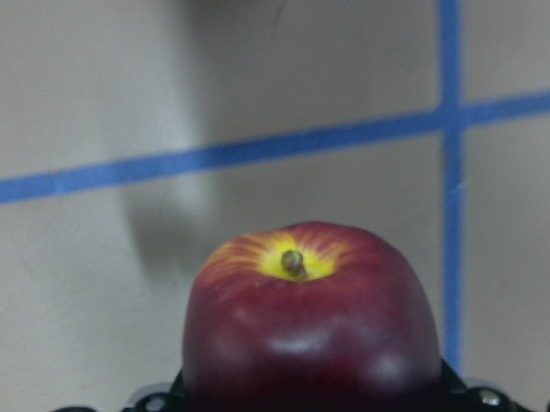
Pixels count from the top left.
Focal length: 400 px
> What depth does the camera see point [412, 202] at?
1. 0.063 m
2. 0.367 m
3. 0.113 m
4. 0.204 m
4. 0.204 m
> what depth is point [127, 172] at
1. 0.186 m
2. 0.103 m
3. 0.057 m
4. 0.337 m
1. 0.186 m
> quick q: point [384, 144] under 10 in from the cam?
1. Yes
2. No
1. Yes
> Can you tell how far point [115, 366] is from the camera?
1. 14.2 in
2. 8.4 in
2. 8.4 in
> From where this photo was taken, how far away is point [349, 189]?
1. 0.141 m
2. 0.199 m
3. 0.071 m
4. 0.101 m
2. 0.199 m
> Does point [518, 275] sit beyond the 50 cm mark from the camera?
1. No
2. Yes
1. No
